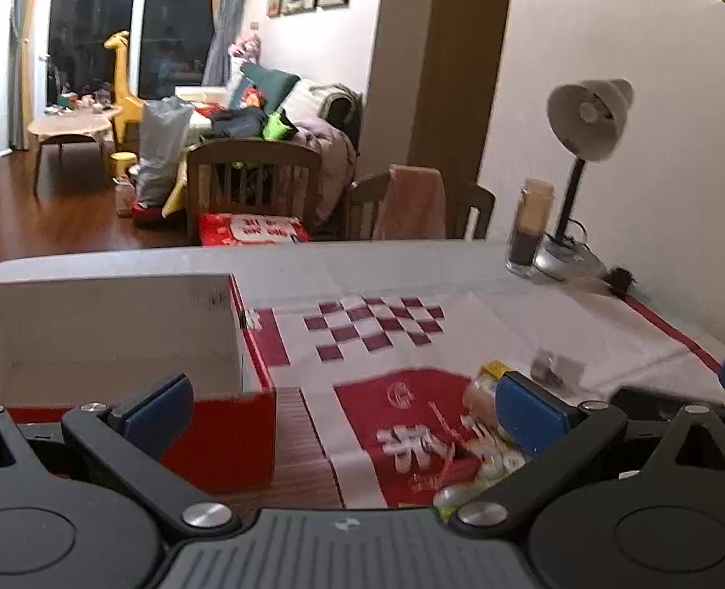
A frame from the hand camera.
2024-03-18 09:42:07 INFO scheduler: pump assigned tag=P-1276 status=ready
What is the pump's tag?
P-1276
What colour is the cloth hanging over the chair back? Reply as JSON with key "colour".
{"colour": "pink"}
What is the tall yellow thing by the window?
A giraffe figure
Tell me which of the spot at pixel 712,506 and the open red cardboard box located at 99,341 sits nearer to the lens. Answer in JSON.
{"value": "spot at pixel 712,506"}
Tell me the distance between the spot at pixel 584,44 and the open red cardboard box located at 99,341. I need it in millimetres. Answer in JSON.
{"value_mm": 1254}
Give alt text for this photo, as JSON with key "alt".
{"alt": "A robot gripper over a dining table with an open box and a lamp, with a cluttered living room behind"}
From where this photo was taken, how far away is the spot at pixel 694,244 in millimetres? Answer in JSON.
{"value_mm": 822}
